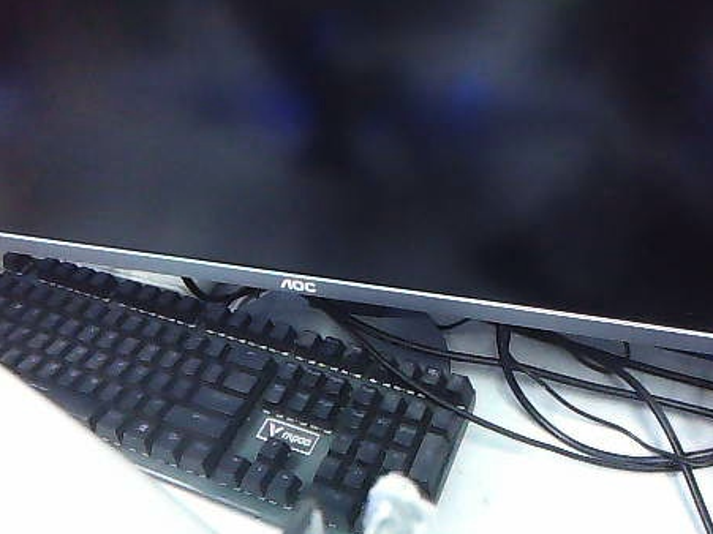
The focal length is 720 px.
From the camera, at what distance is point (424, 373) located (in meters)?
0.52

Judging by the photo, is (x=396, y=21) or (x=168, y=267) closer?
(x=396, y=21)

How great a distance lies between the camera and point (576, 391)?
570 millimetres

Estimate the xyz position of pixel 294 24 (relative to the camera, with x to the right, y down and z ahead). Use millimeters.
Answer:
(-31, -123, 363)

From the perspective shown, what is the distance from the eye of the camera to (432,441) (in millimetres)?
483

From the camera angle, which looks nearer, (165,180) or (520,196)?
(520,196)

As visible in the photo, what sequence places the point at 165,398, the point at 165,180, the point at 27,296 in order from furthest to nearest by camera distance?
the point at 27,296 → the point at 165,398 → the point at 165,180

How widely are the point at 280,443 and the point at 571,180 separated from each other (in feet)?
0.87

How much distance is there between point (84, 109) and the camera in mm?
432

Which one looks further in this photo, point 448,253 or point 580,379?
point 580,379

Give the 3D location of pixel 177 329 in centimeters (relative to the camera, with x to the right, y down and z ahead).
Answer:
(-13.9, 4.9, 58.0)

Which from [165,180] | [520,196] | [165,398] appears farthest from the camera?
[165,398]

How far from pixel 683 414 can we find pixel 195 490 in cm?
36.5

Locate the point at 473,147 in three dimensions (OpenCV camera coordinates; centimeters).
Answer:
(6.3, -6.4, 38.1)

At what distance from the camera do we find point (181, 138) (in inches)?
16.79

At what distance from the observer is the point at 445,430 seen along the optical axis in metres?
0.49

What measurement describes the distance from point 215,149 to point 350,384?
19.9 cm

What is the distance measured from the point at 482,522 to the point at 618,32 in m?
0.33

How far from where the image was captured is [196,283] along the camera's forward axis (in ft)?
2.10

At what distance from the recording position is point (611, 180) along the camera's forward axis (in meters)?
0.37

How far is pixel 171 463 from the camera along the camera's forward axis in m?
0.51

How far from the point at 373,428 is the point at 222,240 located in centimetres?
16.3

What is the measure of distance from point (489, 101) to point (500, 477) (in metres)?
0.28
